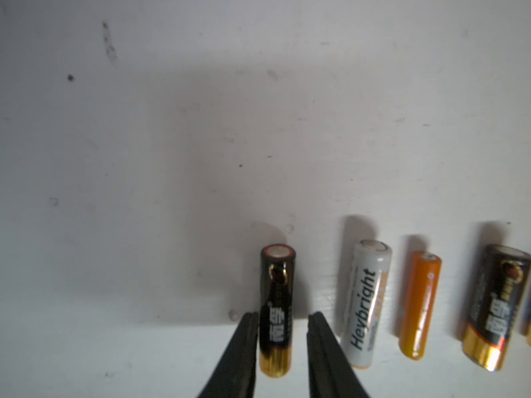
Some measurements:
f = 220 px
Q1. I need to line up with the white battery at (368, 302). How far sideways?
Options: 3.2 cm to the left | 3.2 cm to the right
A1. 3.2 cm to the right

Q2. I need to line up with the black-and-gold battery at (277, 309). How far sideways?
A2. 0.3 cm to the left

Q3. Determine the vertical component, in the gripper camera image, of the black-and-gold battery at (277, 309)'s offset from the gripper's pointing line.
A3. 1.4 cm up

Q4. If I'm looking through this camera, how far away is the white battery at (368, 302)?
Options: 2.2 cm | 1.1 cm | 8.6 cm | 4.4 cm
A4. 8.6 cm

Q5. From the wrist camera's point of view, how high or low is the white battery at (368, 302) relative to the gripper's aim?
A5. 1.5 cm up

